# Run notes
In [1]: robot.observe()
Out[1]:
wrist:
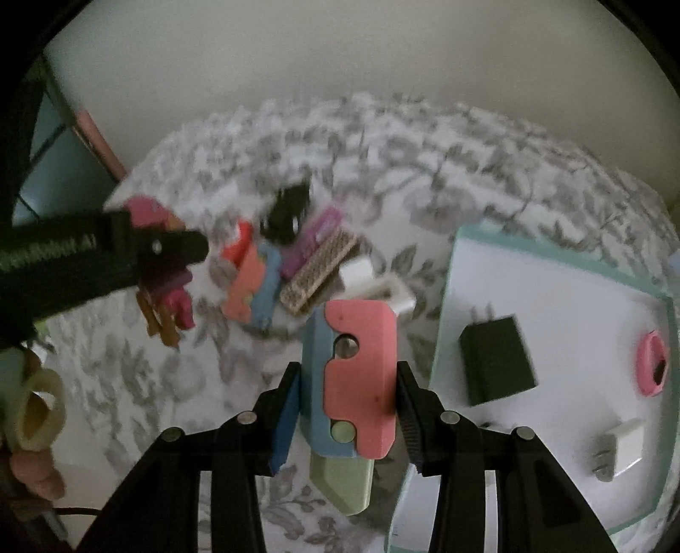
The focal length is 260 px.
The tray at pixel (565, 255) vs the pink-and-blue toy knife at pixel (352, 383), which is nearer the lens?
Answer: pink-and-blue toy knife
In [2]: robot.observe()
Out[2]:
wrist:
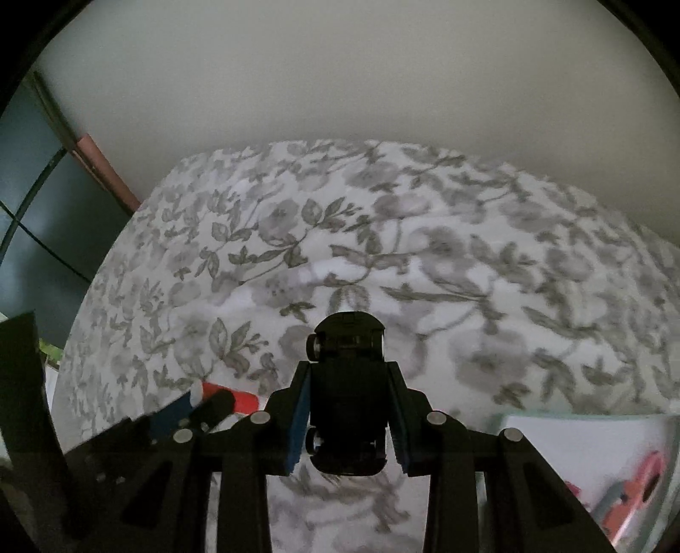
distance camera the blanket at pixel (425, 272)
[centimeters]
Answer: 23.8
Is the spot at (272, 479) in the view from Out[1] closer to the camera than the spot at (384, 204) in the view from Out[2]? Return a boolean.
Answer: true
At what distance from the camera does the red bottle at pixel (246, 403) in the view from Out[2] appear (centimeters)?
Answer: 17.2
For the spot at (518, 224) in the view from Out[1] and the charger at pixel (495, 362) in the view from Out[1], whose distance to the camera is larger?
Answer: spot at (518, 224) in the view from Out[1]
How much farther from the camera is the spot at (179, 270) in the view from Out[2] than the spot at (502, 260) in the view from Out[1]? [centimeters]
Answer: 14.6
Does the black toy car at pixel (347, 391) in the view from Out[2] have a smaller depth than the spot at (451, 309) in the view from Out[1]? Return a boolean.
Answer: true
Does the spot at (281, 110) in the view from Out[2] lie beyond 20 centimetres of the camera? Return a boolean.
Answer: true
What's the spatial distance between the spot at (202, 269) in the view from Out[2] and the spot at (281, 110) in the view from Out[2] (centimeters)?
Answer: 33.3
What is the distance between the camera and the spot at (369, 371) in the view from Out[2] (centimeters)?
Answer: 10.5
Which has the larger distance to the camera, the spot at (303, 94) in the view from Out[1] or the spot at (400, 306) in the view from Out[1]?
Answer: spot at (303, 94) in the view from Out[1]
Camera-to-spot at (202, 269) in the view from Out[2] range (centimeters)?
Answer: 32.0
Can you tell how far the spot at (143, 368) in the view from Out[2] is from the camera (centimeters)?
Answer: 27.0
